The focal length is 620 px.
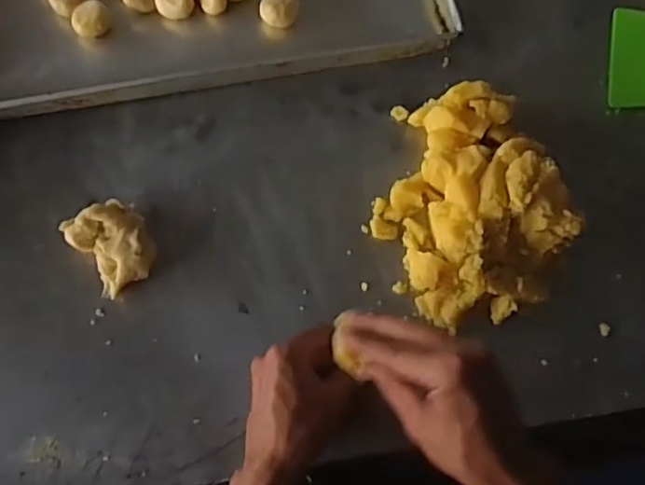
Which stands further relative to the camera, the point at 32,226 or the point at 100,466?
the point at 32,226

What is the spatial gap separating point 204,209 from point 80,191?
117mm

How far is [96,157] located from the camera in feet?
1.918

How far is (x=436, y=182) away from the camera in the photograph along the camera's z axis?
54.4 cm

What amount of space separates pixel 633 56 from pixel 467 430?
44.8 cm

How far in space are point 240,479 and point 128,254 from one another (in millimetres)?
219

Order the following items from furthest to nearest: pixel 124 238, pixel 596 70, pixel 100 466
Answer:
pixel 596 70 > pixel 124 238 > pixel 100 466

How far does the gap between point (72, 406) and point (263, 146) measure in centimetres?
28.3

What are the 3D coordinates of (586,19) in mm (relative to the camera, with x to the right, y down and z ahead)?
(276, -233, 644)

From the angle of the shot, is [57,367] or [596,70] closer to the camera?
[57,367]

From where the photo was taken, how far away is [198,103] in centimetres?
60.8

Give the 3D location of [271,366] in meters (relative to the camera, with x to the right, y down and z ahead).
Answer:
(-0.036, 0.089, 0.442)

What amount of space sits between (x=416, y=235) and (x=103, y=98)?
0.332m

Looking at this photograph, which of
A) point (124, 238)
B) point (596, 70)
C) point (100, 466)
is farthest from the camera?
point (596, 70)

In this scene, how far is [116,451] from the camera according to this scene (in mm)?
487

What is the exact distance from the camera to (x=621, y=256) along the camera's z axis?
1.853 feet

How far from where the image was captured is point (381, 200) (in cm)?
56.7

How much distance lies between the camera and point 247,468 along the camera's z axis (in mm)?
424

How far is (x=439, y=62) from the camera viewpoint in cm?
63.3

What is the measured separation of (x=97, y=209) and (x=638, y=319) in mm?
472

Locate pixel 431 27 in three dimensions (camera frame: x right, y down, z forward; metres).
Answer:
(0.117, -0.231, 0.663)

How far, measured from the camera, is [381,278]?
0.542 metres

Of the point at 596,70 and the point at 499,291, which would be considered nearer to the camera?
the point at 499,291
